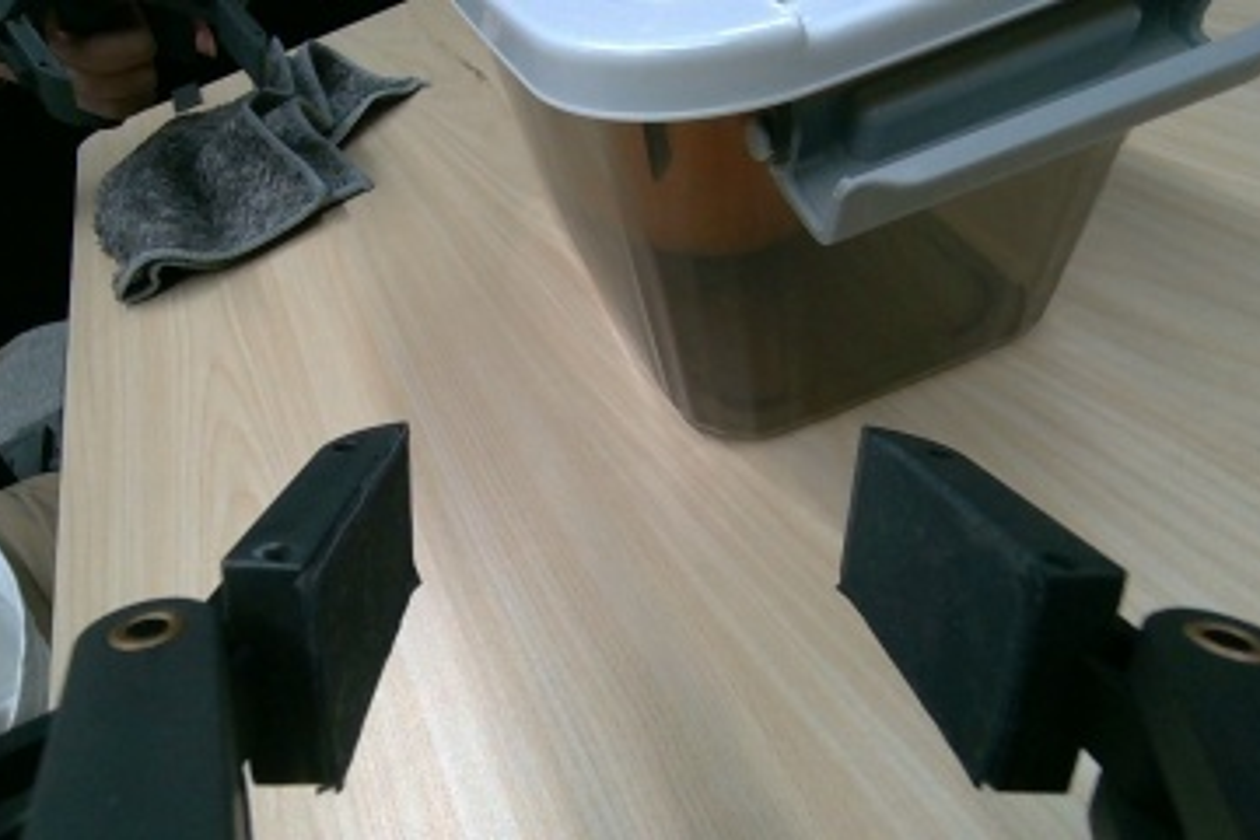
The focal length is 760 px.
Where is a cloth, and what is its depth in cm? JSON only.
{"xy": [243, 166], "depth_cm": 39.2}
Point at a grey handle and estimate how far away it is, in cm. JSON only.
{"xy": [897, 110], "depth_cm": 14.2}
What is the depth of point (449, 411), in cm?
27.8
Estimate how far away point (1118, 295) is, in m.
0.241
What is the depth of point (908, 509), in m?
0.087
